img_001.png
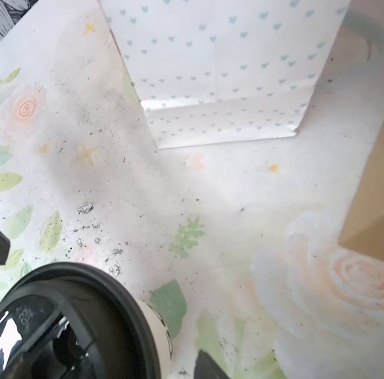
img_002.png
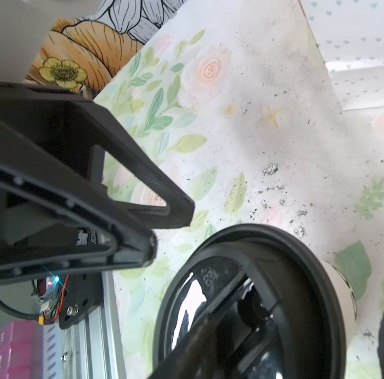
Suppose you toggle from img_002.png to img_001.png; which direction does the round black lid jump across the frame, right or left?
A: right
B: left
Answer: B
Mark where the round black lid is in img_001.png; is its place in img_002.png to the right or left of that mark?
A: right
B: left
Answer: A
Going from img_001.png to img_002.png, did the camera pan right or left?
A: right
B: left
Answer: B
